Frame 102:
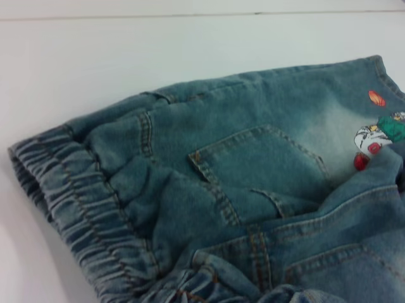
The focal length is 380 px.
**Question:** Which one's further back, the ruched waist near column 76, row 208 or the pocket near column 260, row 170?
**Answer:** The pocket

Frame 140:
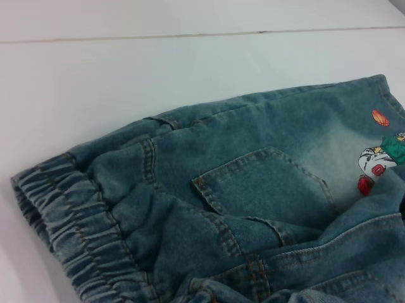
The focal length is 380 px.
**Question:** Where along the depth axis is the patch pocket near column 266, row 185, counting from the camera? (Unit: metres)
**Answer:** Approx. 0.350 metres

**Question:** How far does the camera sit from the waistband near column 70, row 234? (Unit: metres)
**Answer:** Approx. 0.237 metres

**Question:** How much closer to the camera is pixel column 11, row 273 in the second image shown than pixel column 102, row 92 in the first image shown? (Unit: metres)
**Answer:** 0.104 metres

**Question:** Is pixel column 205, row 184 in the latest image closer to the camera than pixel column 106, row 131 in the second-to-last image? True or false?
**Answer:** False

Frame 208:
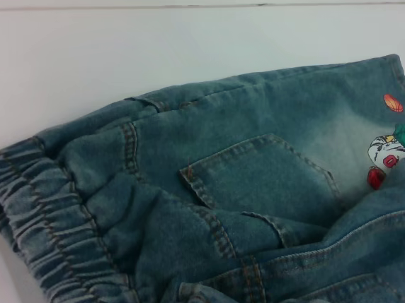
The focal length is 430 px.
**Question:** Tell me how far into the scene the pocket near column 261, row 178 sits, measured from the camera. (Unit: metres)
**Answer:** Approx. 0.343 metres

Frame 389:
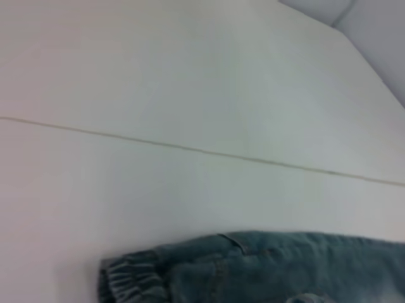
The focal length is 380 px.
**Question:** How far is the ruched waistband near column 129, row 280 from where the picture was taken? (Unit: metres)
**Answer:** Approx. 0.265 metres

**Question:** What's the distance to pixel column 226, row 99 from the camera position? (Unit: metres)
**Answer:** Approx. 0.546 metres

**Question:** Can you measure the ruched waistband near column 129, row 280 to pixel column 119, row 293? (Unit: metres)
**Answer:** Approx. 0.011 metres

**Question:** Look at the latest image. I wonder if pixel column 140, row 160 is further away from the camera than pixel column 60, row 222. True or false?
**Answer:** True

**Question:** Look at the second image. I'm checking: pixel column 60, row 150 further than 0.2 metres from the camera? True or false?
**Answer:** True

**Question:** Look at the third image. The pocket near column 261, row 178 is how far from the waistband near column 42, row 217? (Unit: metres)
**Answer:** Approx. 0.174 metres

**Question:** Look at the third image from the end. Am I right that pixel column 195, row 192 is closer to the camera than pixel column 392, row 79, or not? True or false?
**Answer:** True

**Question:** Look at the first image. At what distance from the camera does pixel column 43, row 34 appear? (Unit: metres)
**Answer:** Approx. 0.349 metres

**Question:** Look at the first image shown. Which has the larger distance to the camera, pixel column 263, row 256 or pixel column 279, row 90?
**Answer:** Pixel column 279, row 90

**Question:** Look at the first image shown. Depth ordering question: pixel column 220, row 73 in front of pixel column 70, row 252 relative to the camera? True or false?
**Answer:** False

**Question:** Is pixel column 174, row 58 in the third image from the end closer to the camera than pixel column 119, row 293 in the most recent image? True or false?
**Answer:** False

